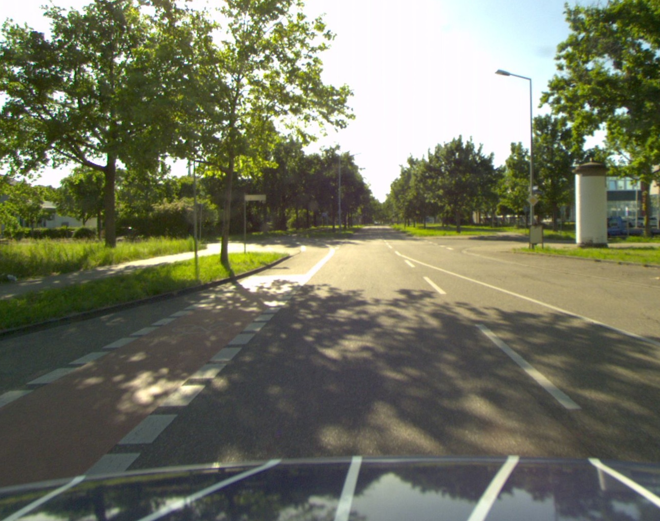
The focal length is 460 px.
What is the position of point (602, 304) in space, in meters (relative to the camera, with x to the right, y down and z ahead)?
(5.49, 0.87, 9.03)

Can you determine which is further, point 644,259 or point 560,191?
point 560,191

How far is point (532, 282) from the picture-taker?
12.4m

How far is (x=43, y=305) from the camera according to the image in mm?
9484

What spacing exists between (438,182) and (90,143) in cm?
3296

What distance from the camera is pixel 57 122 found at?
60.2 feet

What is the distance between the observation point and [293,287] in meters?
12.3

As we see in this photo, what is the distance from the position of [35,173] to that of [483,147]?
40.8m

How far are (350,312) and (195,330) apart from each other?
2759mm

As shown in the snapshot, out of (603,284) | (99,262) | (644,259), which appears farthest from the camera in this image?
(99,262)

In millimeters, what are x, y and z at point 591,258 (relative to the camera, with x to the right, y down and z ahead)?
(9939, -70, 16874)

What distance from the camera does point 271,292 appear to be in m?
11.7

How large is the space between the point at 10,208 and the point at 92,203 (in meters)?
12.7

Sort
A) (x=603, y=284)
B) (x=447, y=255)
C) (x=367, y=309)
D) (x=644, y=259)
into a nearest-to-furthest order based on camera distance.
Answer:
(x=367, y=309)
(x=603, y=284)
(x=644, y=259)
(x=447, y=255)

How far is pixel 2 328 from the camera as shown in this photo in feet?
25.3

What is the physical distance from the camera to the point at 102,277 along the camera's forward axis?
1469 centimetres

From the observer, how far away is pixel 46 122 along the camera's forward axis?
19.8 m

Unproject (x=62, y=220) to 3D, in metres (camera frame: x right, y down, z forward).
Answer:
(-40.34, -6.36, 72.85)

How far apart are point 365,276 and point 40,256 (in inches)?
507

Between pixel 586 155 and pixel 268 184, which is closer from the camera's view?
pixel 586 155

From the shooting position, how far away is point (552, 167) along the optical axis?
42711 millimetres

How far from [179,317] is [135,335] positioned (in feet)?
4.51
